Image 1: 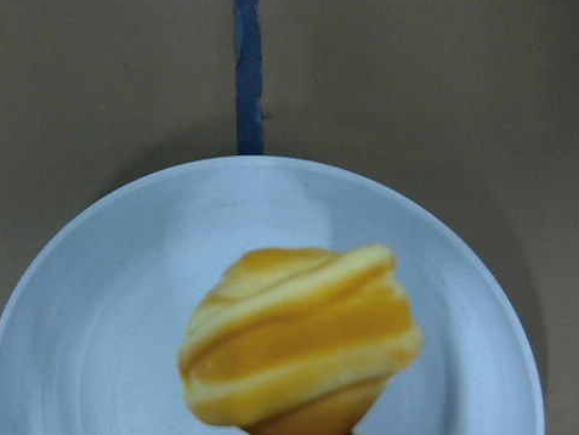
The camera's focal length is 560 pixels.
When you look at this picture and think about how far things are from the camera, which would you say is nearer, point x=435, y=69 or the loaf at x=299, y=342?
loaf at x=299, y=342
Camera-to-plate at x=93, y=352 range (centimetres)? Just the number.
22
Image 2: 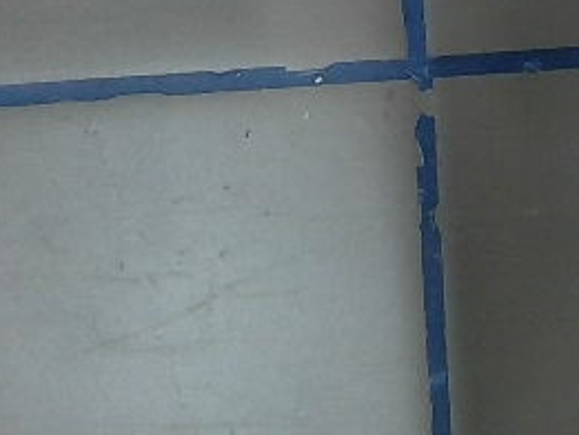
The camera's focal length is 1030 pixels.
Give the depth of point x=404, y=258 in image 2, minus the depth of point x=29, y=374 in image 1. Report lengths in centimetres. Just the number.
29
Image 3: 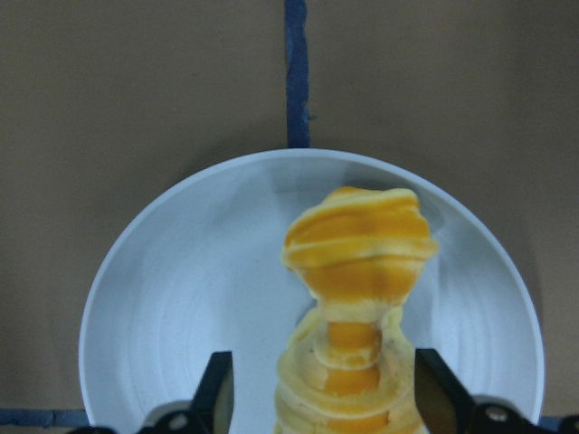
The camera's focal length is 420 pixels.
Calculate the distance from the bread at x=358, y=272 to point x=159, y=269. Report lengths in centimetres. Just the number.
10
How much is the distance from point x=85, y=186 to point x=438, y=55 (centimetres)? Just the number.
17
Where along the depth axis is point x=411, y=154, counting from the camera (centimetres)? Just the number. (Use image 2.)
49
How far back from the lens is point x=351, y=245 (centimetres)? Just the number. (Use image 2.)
51
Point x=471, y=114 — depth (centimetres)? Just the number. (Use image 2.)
49
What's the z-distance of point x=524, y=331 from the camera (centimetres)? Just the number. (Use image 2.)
51
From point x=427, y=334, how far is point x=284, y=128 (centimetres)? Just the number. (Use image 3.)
12
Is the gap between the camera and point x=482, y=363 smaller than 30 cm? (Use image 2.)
nope
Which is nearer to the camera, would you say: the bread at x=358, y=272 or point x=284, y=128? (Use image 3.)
bread at x=358, y=272
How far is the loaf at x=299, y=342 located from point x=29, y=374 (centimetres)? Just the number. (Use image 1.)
14
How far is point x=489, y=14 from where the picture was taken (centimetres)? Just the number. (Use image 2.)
48
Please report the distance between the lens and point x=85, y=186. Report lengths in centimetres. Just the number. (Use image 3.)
20
